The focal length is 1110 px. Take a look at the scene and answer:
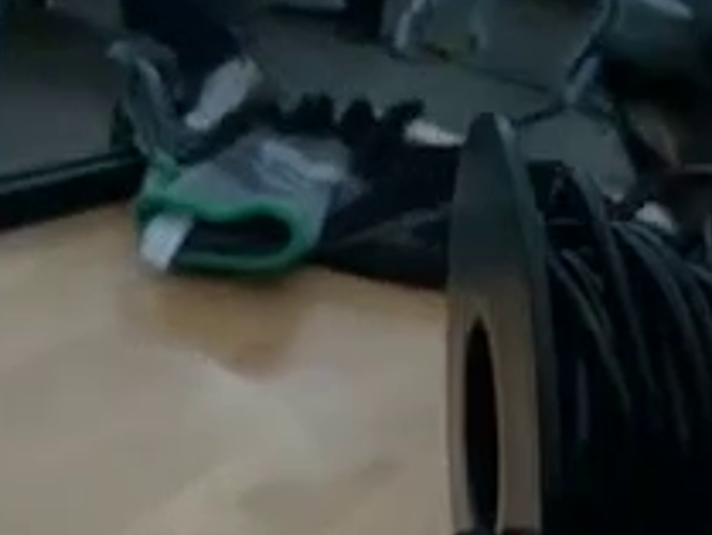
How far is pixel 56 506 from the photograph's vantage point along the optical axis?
12.52 inches

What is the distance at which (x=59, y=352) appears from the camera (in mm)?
400

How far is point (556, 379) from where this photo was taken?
10.8cm

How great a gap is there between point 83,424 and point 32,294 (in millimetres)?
95

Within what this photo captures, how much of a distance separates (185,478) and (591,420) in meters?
0.253

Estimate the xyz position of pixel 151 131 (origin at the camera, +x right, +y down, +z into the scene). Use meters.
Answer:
(-0.100, -0.066, 0.572)

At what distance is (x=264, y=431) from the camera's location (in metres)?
0.378

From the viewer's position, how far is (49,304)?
17.00 inches

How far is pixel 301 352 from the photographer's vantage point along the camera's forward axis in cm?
43.8

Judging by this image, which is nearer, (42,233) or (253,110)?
(42,233)

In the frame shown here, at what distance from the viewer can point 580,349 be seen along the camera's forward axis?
11.1cm

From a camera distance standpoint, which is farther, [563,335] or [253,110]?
[253,110]

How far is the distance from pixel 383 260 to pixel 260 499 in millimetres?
203

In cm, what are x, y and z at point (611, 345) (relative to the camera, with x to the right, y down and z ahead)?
(2.6, 0.8, 11.0)

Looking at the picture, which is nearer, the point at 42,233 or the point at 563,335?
the point at 563,335

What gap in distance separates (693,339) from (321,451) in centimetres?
27.0

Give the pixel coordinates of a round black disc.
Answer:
(485, 345)

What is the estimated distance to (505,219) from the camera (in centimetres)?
11.9
